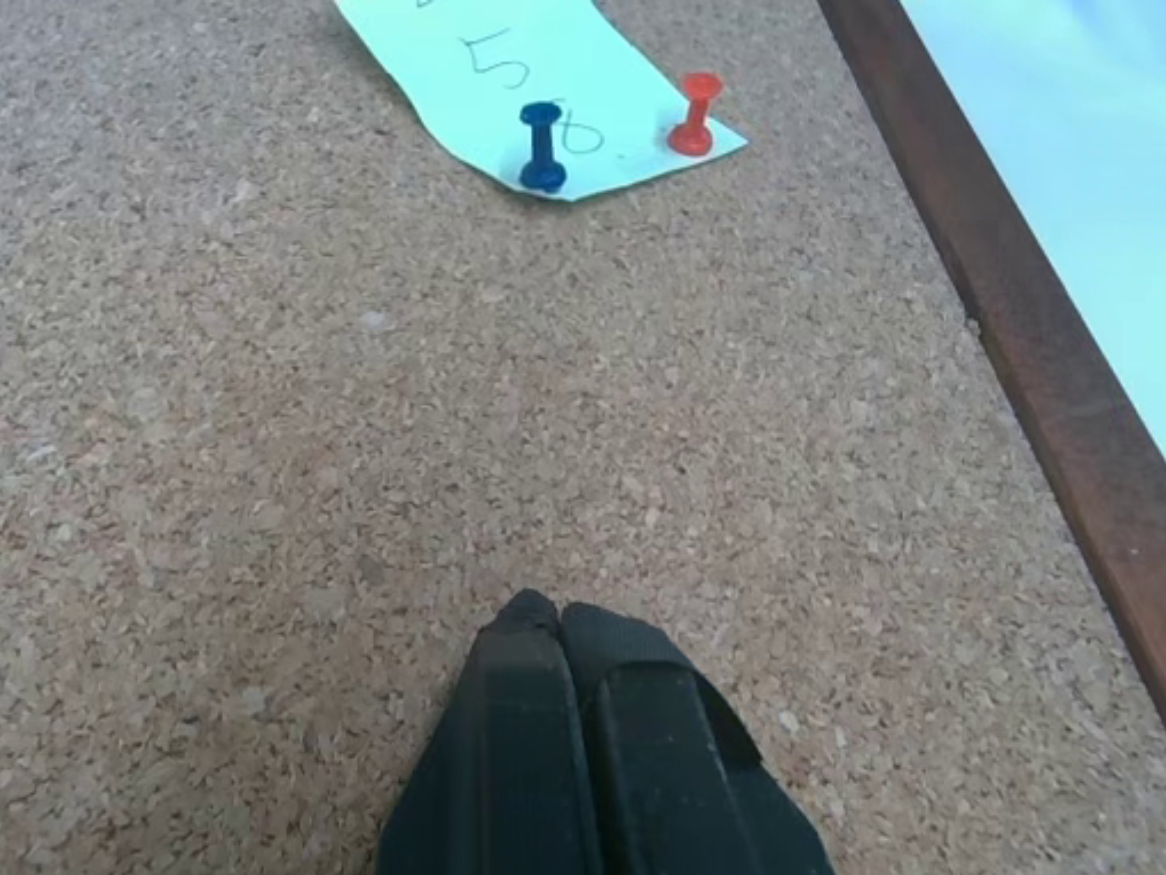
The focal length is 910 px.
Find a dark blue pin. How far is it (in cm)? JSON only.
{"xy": [544, 172], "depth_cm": 14.7}
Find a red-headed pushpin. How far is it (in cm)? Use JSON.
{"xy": [692, 138], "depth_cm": 15.9}
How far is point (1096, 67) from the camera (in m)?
0.197
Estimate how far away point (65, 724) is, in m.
0.095
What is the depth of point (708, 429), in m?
0.126
